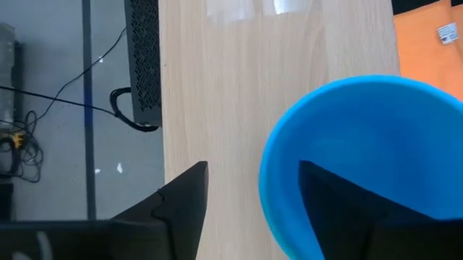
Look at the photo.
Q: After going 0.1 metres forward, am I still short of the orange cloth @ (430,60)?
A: Yes
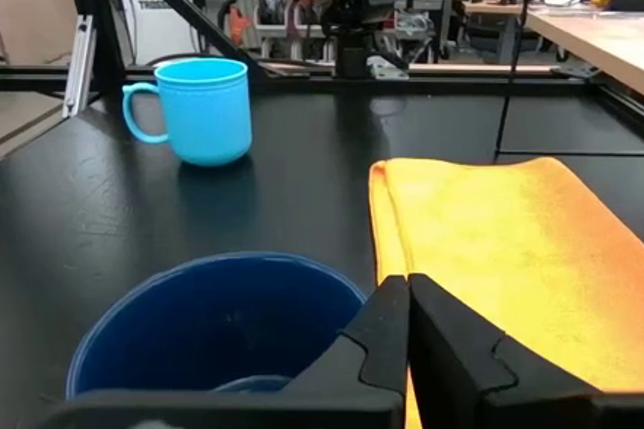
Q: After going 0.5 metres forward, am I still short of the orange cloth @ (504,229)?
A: No
